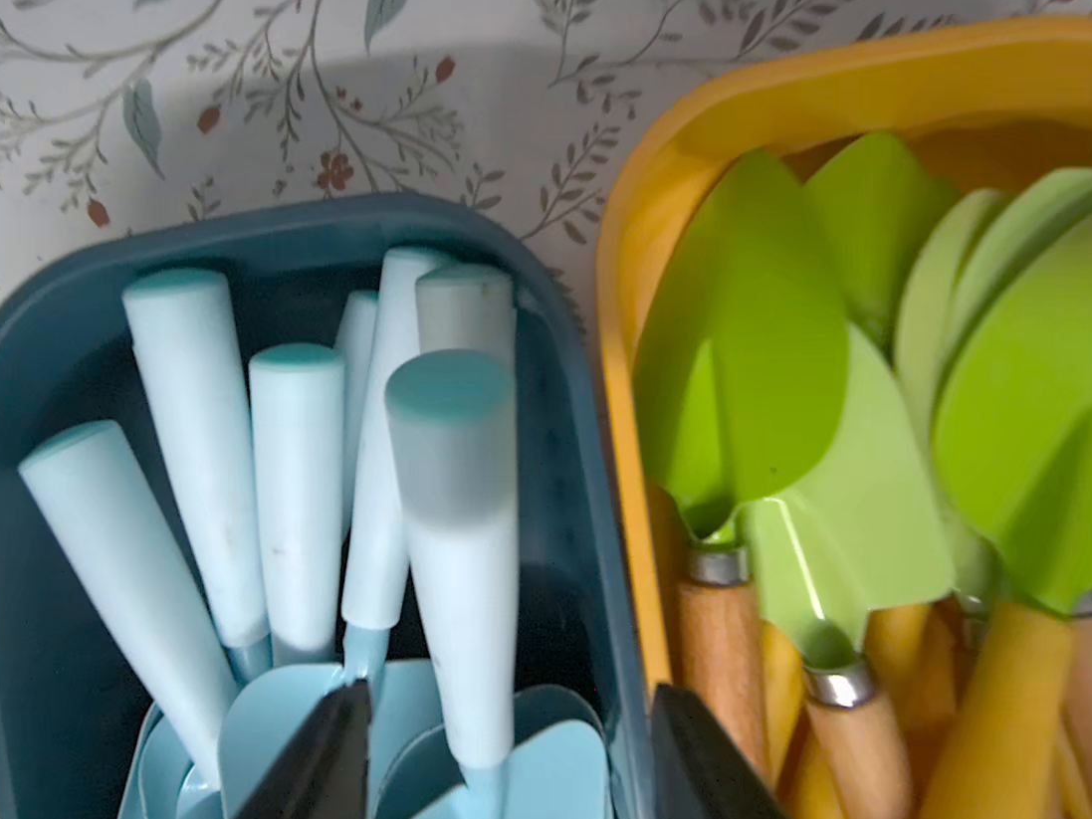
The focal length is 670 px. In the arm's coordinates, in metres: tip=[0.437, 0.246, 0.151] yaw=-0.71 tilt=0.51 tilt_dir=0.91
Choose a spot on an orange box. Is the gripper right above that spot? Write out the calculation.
Orange box: pixel (1074, 64)
Going straight down, the gripper lands at: (532, 520)
Offset right in the image ≈ 0.142 m
Offset up in the image ≈ 0.123 m
Image right, in the arm's axes = (cos(yaw), sin(yaw)) = (cos(-0.71), sin(-0.71)) = (0.758, -0.652)
Image up, in the arm's axes = (-sin(yaw), cos(yaw)) = (0.652, 0.758)
Move = offset right × image right + offset up × image up = 0.142 × (0.758, -0.652) + 0.123 × (0.652, 0.758) = (0.188, 0.001) m
Goal = tip + move = (0.437, 0.246) + (0.188, 0.001) = (0.625, 0.247) m
Length of the move = √(0.188² + 0.001²) = 0.188 m
Lined up (within 0.02 m)? 0.188 ≥ 0.02, so no
